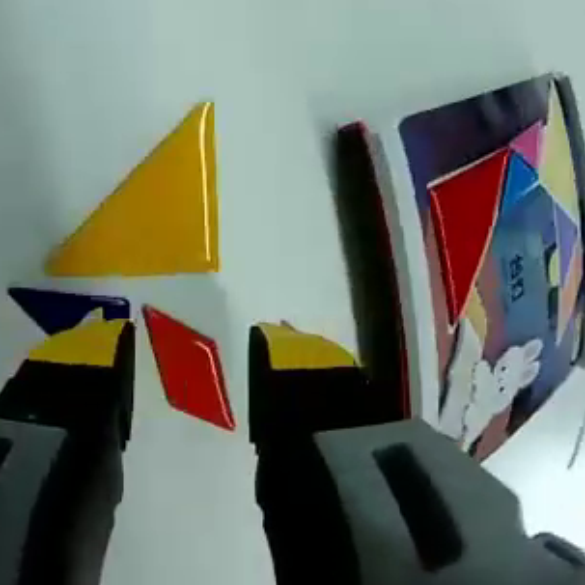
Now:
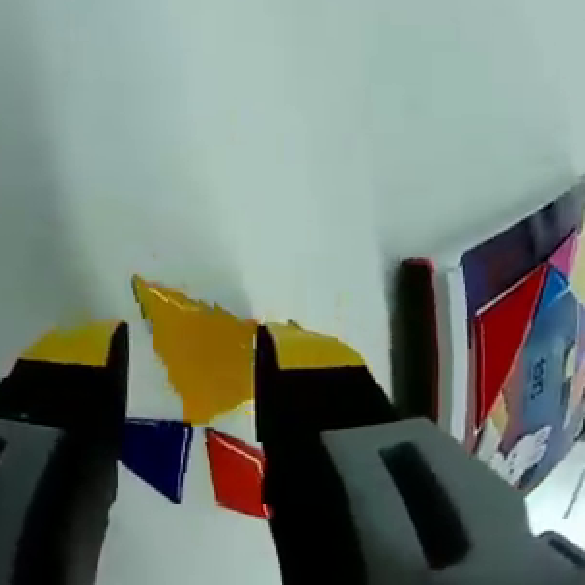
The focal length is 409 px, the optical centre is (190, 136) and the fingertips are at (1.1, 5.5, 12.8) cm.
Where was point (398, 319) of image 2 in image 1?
[342, 196]
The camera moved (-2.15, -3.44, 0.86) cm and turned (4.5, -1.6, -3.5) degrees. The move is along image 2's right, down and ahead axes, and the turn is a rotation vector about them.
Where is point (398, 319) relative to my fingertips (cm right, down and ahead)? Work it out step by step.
Match in image 1: (342, 196)
Lens distortion: too large to triangulate
Estimated depth ≈ 13.4 cm
Right of the camera ≈ 8.2 cm
Down from the camera ≈ 7.2 cm
From the fingertips = (right, down, depth) - fingertips = (8.2, 7.2, 13.4) - (1.1, 5.5, 12.8) = (7.1, 1.7, 0.6) cm
Would the fingertips close on that exact spot? no
